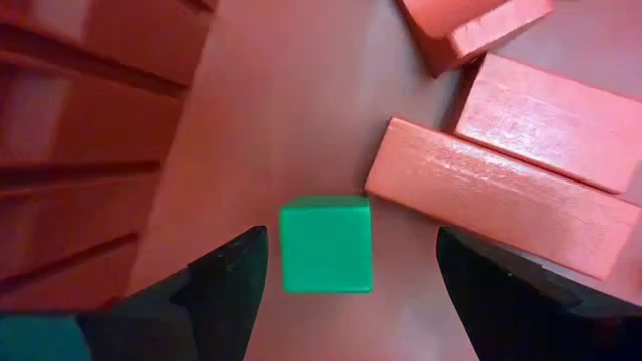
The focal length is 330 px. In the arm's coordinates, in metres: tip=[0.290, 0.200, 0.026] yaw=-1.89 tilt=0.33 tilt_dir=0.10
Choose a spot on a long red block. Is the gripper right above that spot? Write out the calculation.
Long red block: at (549, 120)
Spot straight below the gripper: (353, 240)
Gap right in the image ~ 0.068 m
Gap up in the image ~ 0.040 m
Image right, in the arm's axes = (cos(yaw), sin(yaw)) = (cos(-1.89), sin(-1.89)) = (-0.314, -0.949)
Image up, in the arm's axes = (-sin(yaw), cos(yaw)) = (0.949, -0.314)
Move = gap right * image right + gap up * image up = 0.068 * (-0.314, -0.949) + 0.040 * (0.949, -0.314) = (0.017, -0.077) m
Goal = tip + move = (0.290, 0.200) + (0.017, -0.077) = (0.307, 0.123) m
Distance to move = sqrt(0.017**2 + (-0.077)**2) = 0.079 m
Lined up (within 0.02 m)? 0.079 >= 0.02, so no
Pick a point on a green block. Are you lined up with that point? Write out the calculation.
Green block: at (324, 221)
Spot straight below the gripper: (353, 240)
Gap right in the image ~ -0.010 m
Gap up in the image ~ 0.007 m
Image right, in the arm's axes = (cos(yaw), sin(yaw)) = (cos(-1.89), sin(-1.89)) = (-0.314, -0.949)
Image up, in the arm's axes = (-sin(yaw), cos(yaw)) = (0.949, -0.314)
Move = gap right * image right + gap up * image up = -0.010 * (-0.314, -0.949) + 0.007 * (0.949, -0.314) = (0.010, 0.007) m
Goal = tip + move = (0.290, 0.200) + (0.010, 0.007) = (0.300, 0.207) m
Distance to move = sqrt(0.010**2 + 0.007**2) = 0.012 m
Lined up (within 0.02 m)? 0.012 < 0.02, so yes
